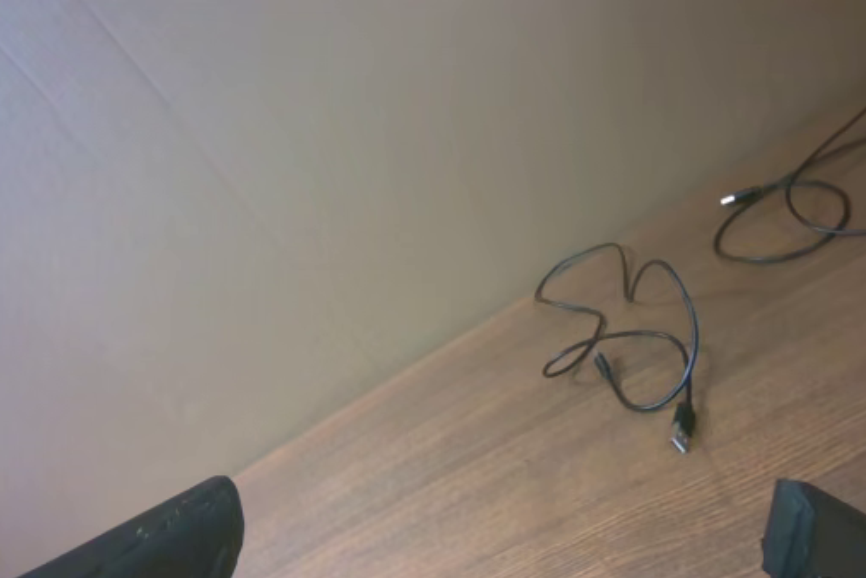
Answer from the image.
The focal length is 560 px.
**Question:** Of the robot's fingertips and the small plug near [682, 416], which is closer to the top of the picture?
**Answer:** the small plug near [682, 416]

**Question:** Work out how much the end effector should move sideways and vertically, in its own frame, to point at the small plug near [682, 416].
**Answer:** 0.104 meters right; 0.135 meters down

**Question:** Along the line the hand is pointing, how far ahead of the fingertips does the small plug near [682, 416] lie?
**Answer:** about 0.211 meters

